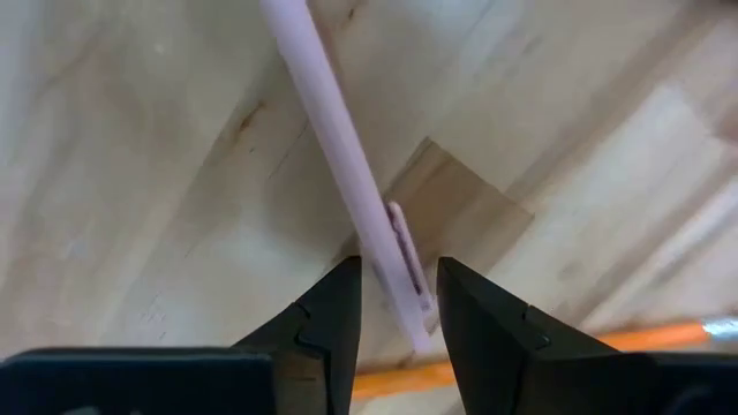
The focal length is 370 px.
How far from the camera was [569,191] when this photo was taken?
0.105m

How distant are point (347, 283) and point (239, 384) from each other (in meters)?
0.052

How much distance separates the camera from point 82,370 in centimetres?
3.5

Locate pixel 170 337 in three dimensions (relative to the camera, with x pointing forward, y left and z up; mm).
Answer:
(110, 60, -37)

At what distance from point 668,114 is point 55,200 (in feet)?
0.523

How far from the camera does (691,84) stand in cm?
9.7

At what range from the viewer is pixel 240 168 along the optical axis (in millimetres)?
93

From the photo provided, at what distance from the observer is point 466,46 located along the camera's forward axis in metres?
0.087

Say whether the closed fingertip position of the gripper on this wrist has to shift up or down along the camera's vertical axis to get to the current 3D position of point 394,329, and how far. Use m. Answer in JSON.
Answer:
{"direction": "down", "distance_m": 0.018}

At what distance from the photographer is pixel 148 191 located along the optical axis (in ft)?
0.303

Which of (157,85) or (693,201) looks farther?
(693,201)

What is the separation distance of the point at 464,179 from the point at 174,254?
80 mm

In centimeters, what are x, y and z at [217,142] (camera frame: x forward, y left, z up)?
(9.0, 3.7, 1.6)

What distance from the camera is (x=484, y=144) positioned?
0.097 meters

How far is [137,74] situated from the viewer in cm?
8.2

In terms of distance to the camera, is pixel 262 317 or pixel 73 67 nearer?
pixel 73 67

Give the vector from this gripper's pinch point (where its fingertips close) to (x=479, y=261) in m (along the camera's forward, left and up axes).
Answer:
(0.001, -0.022, 0.004)

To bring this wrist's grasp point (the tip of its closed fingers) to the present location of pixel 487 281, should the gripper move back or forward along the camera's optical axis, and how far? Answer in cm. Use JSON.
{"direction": "back", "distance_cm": 2.5}

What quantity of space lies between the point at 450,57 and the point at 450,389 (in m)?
0.108

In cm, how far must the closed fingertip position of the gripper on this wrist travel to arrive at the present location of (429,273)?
0.7

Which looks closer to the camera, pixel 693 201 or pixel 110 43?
pixel 110 43

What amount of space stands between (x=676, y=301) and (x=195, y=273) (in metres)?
0.155

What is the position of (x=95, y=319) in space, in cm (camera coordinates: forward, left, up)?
(10.5, 7.8, -3.1)

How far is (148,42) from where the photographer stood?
0.263ft

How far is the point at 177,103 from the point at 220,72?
0.013 metres
